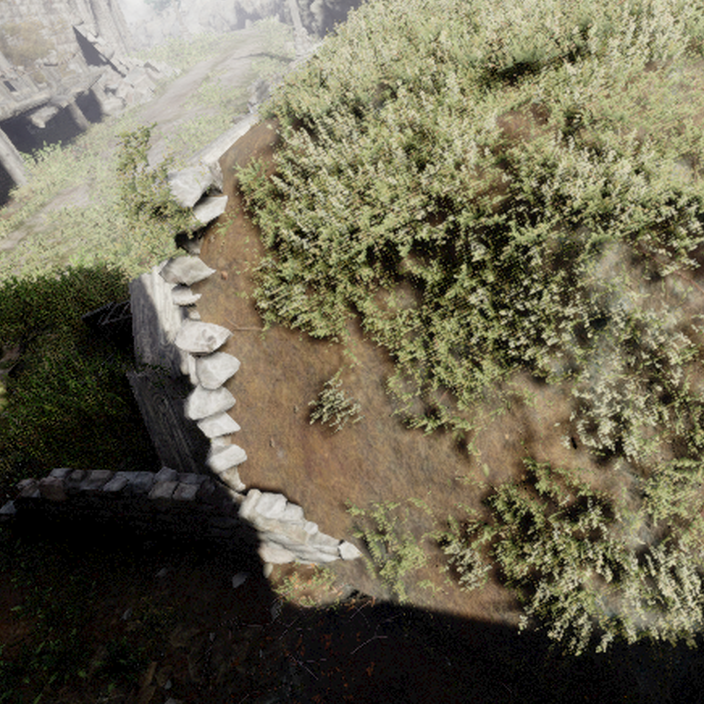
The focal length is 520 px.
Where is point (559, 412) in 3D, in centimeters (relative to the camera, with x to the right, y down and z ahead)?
(124, 36, 294)

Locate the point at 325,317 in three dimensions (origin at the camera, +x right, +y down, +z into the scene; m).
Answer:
(-0.16, -0.24, 3.50)

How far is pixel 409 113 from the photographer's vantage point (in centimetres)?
306

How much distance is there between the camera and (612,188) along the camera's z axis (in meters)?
2.49

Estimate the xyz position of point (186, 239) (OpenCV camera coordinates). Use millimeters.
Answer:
(-1097, -764, 3654)

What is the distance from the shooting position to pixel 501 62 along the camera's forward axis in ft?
9.09

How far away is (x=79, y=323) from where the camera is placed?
8.50 metres

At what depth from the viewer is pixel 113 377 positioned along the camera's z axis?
21.6ft

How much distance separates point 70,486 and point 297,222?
3.31m

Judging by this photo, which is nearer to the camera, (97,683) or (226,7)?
(97,683)

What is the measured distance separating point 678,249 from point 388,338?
175 centimetres

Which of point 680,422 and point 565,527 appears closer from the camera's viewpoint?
point 680,422

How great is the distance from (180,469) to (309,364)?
224 centimetres

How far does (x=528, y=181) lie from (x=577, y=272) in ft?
1.84

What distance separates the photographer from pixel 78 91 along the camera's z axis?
18314 mm

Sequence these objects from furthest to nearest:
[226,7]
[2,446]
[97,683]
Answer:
[226,7] → [2,446] → [97,683]

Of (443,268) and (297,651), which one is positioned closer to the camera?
(443,268)

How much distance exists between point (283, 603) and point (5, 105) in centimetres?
1601

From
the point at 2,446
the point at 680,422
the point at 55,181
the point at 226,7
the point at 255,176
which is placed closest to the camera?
the point at 680,422

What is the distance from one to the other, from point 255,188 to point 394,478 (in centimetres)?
216

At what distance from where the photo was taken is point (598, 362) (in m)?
2.76

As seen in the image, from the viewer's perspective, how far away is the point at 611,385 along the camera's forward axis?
2821 mm

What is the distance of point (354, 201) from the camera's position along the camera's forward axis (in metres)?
3.17
